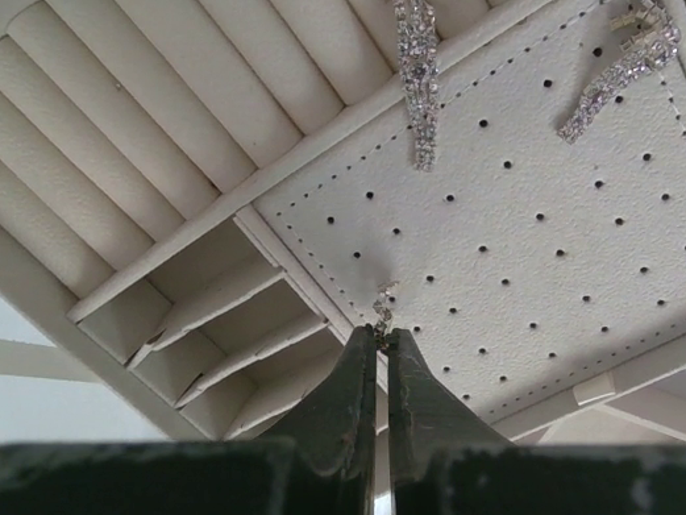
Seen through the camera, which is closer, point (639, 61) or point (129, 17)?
point (639, 61)

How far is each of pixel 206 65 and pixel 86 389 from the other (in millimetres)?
215

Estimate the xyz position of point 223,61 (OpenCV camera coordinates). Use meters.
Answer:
(-0.028, -0.046, 0.137)

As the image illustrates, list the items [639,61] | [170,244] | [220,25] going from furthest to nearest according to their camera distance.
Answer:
[170,244], [220,25], [639,61]

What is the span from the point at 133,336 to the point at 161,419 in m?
0.03

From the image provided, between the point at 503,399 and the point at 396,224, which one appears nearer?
the point at 396,224

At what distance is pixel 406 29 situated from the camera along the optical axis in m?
0.12

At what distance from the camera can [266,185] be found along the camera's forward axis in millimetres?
143

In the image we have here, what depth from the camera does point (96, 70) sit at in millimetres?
142

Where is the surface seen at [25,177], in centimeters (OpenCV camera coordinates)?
(-8.2, -2.1, 15.5)

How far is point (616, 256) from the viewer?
14.2 centimetres

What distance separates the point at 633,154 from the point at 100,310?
15.2cm

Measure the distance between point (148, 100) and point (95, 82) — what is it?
1.3 centimetres

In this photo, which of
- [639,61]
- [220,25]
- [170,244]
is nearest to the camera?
[639,61]

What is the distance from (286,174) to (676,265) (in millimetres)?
103

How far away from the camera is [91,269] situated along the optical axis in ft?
0.55

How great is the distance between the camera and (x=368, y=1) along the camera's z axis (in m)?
0.13

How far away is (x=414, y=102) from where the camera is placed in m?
0.13

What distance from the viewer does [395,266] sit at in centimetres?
15.1

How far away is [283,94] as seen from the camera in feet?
0.46

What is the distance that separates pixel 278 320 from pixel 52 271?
6.7cm

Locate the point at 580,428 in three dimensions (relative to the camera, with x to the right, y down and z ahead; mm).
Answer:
(118, 85, 270)

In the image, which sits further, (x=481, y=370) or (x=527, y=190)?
(x=481, y=370)
